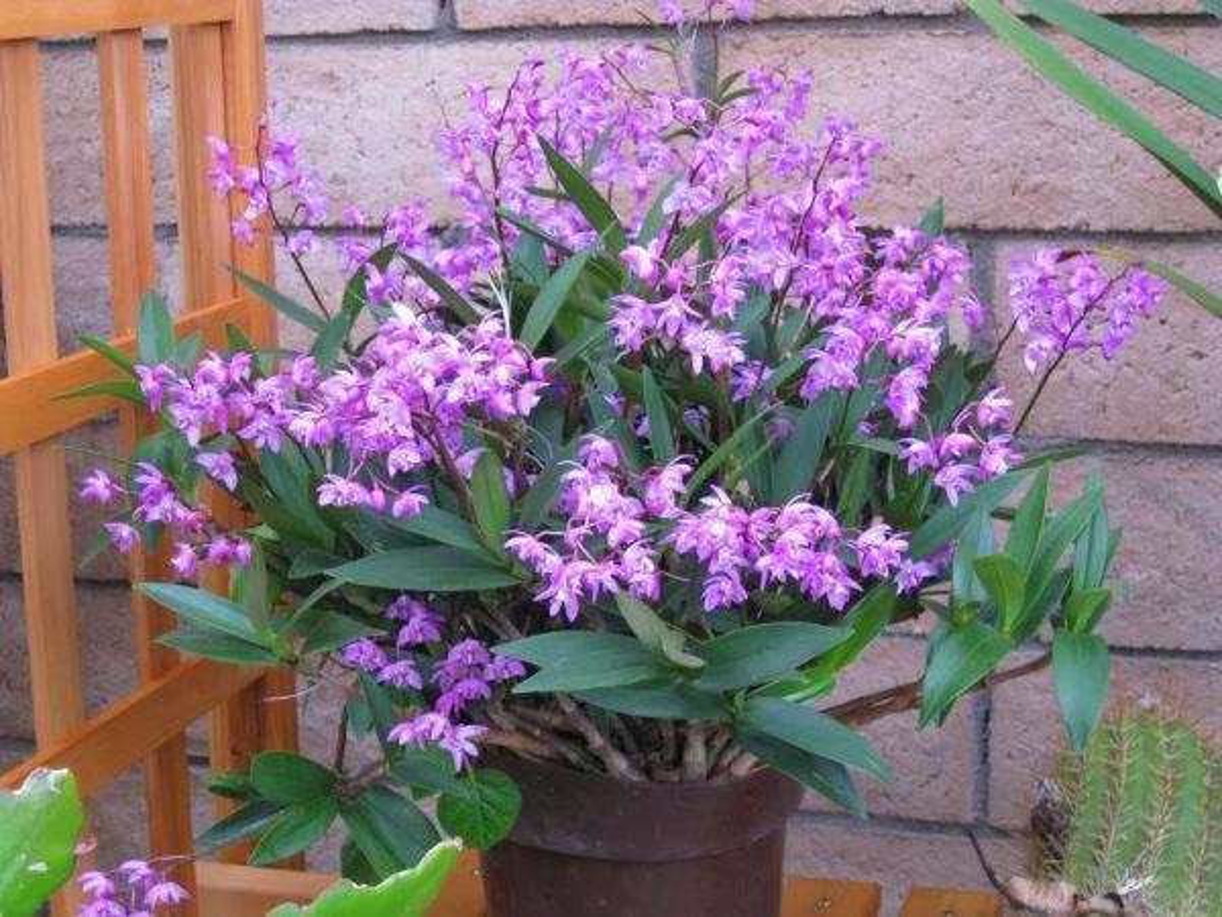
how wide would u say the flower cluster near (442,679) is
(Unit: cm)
7.6 cm

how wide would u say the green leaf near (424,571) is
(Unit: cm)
2.5 cm

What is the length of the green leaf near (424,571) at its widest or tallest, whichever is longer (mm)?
107 mm

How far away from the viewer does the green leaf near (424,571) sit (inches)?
61.2 in

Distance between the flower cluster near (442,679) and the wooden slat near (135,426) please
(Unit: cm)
35.2 cm

